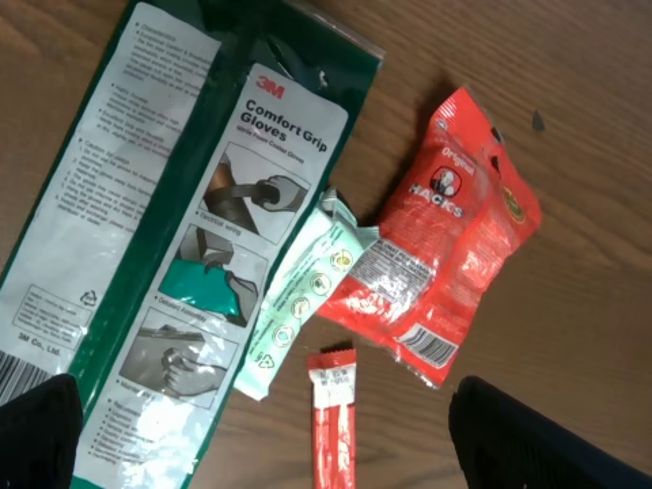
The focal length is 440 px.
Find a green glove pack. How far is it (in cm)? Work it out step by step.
Pixel: (222, 103)
Edges: (41, 193), (262, 298)
Span in pixels = sqrt((262 - 41)**2 + (298 - 193)**2) = 245 px
Actual span ~ 12.7 cm
Depth = focal length * actual span / span in pixels = 440 * 12.7 / 245 = 22.8 cm
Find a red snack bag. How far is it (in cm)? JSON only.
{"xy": [459, 216], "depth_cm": 26.2}
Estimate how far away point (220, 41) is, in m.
0.235
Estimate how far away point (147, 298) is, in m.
0.227
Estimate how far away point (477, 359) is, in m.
0.328
